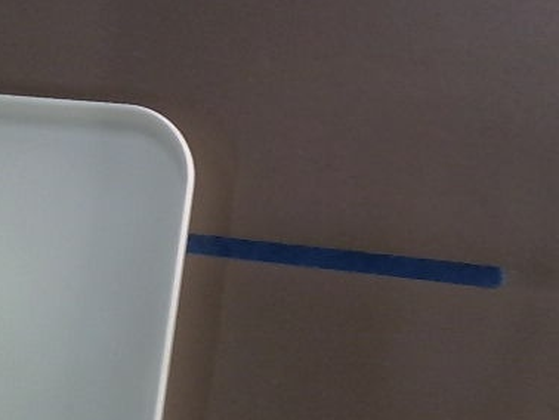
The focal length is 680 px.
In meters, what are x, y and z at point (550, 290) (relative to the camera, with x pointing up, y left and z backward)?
(-0.037, -0.123, -0.306)

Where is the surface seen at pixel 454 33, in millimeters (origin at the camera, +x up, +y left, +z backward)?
(84, -83, -316)

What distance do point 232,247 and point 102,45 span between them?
0.121 meters

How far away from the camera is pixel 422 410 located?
1.029 feet

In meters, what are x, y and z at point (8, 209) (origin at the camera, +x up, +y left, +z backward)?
(0.001, 0.132, -0.344)

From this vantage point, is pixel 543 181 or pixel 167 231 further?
pixel 167 231

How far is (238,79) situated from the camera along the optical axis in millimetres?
332

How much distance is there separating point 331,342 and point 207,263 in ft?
0.226

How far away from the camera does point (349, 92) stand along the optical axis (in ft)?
1.060

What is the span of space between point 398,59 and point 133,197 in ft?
0.470

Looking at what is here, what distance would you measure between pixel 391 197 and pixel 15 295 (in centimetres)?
18.6

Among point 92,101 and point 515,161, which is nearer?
point 515,161

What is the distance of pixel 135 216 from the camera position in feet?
1.098

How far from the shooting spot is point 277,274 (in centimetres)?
32.5

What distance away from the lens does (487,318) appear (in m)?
0.310

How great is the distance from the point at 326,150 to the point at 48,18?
15.6cm

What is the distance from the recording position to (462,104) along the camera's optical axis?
31.5 cm

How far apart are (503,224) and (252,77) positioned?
13.8 cm

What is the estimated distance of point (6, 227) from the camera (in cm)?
34.4

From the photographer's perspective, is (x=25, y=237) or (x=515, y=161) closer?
(x=515, y=161)

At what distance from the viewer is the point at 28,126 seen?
0.345m
